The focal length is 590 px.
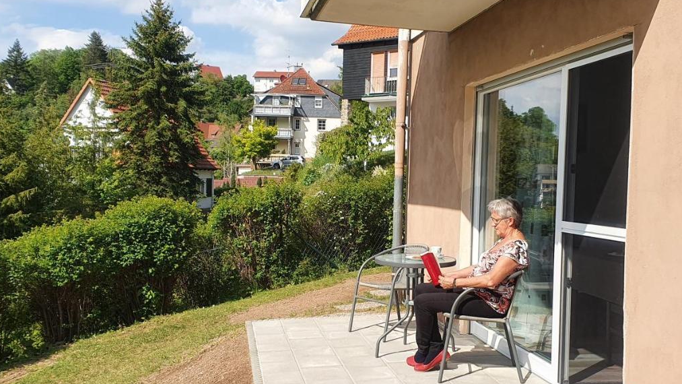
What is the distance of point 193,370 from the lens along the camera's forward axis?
18.7 ft

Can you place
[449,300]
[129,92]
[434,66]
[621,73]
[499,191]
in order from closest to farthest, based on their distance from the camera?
[621,73] < [449,300] < [499,191] < [434,66] < [129,92]

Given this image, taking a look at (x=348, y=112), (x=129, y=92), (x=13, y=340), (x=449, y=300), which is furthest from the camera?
(x=348, y=112)

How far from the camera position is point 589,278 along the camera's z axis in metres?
3.99

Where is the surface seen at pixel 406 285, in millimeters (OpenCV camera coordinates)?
(666, 956, 6011)

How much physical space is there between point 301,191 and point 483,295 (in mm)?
7742

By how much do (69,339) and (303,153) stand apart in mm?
68819

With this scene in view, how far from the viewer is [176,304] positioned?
416 inches

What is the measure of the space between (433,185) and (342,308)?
2.11 metres

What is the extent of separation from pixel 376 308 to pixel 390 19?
3.90 metres

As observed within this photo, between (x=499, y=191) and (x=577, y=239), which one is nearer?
(x=577, y=239)

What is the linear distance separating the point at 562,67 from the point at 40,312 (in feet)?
26.4

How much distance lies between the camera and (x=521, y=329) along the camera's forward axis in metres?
5.03

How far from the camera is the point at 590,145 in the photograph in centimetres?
400

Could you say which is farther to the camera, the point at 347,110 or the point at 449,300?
the point at 347,110

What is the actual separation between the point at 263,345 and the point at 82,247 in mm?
4440

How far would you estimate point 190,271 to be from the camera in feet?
35.4

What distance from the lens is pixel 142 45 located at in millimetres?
27111

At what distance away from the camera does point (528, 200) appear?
16.1ft

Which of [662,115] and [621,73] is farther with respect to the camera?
[621,73]

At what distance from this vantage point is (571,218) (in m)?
4.13

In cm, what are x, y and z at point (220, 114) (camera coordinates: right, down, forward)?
(-1427, -923, 7164)

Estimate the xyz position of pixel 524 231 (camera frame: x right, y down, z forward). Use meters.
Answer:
(1.55, 0.33, 4.97)
